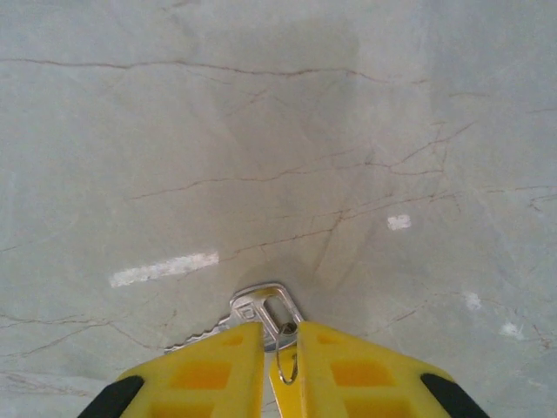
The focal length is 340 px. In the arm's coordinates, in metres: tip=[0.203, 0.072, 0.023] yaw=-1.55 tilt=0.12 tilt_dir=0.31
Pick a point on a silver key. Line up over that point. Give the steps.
Silver key: pixel (252, 304)
Spot straight below the gripper: (281, 306)
Error right in the image ≈ -0.009 m
Error up in the image ≈ 0.001 m
Image right, in the arm's axes = (cos(yaw), sin(yaw)) = (cos(-1.55), sin(-1.55)) = (0.021, -1.000)
Image up, in the arm's axes = (-sin(yaw), cos(yaw)) = (1.000, 0.021)
Move = error right · image right + error up · image up = -0.009 · (0.021, -1.000) + 0.001 · (1.000, 0.021) = (0.001, 0.009) m
Target = tip + move = (0.203, 0.072) + (0.001, 0.009) = (0.204, 0.081) m
Distance to move = √(0.001² + 0.009²) = 0.009 m
Lined up to begin with (within 0.02 m)? 0.009 < 0.02, so yes
